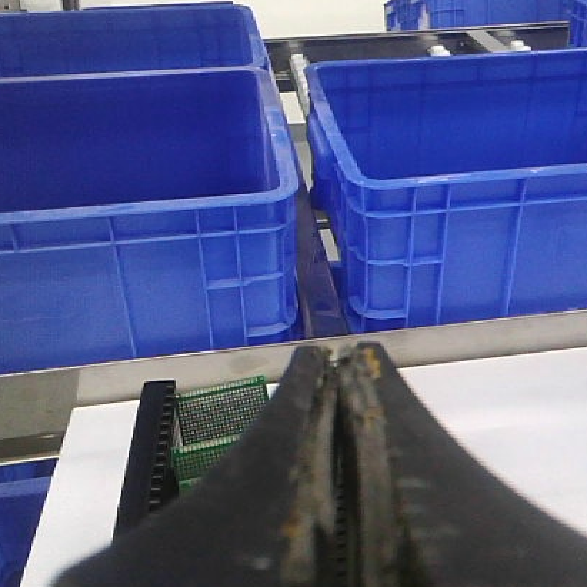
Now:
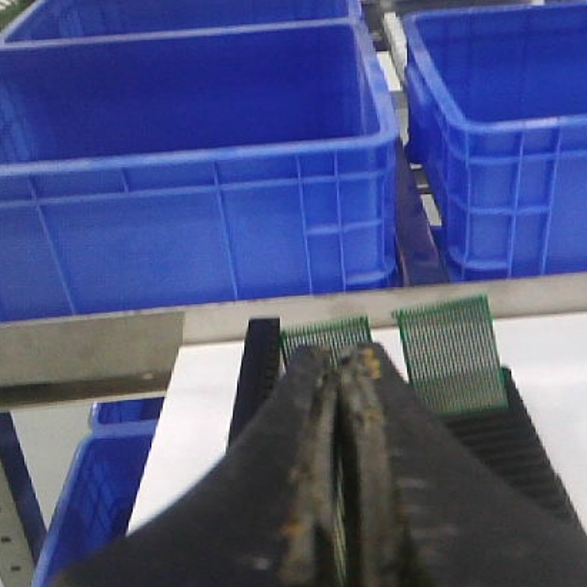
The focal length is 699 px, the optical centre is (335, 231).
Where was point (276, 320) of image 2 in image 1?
[171, 382]
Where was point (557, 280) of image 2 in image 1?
[452, 327]
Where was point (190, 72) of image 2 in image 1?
[89, 116]
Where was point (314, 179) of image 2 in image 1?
[214, 233]
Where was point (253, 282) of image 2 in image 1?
[152, 338]
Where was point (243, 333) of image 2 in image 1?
[139, 394]
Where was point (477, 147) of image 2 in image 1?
[373, 202]
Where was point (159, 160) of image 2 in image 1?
[50, 217]
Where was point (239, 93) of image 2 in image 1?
[140, 138]
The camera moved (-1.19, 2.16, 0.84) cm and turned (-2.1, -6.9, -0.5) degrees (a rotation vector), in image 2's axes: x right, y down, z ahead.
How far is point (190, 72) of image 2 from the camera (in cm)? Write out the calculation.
In image 1: (89, 116)
Lens distortion: small
Corrected for the turn = (89, 116) rotated by (2.1, 6.9, 0.5) degrees = (180, 92)
Parallax in y = 92 - 72 = 20 px
Pixels from centre = 92 - 231 = -139 px
Depth = (focal length * move down - pixels from centre * move ahead) / parallax = (699 * 2.16 - (-139) * 0.84) / 20 = (1509.84 - (-116.76)) / 20 = 1626.6 / 20 = 81.3 cm
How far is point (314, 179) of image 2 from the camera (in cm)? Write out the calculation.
In image 1: (214, 233)
Lens distortion: small
Corrected for the turn = (214, 233) rotated by (2.1, 6.9, 0.5) degrees = (299, 207)
Parallax in y = 207 - 179 = 28 px
Pixels from centre = 207 - 231 = -24 px
Depth = (focal length * move down - pixels from centre * move ahead) / parallax = (699 * 2.16 - (-24) * 0.84) / 28 = (1509.84 - (-20.16)) / 28 = 1530 / 28 = 54.6 cm
